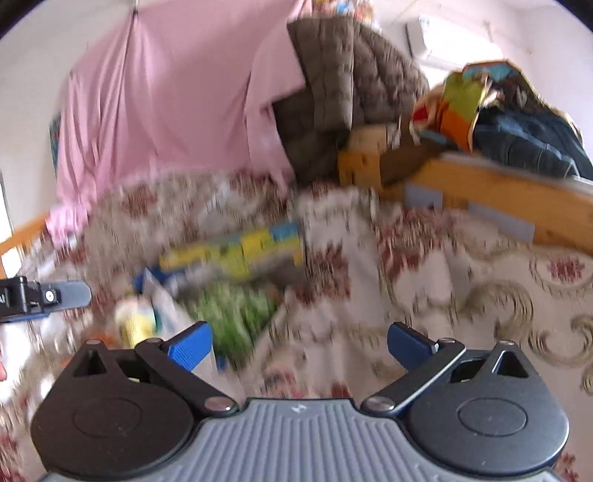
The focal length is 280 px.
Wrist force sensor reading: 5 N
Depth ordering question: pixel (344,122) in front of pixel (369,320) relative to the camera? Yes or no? no
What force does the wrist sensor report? The wrist force sensor reports 5 N.
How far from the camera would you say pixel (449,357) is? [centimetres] 7.4
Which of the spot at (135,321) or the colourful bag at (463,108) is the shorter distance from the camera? spot at (135,321)
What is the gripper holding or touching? The gripper isn't holding anything, and nothing appears to be touching its fingers.
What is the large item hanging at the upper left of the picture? It is a large piece of plain pink fabric.
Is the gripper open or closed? It is open.
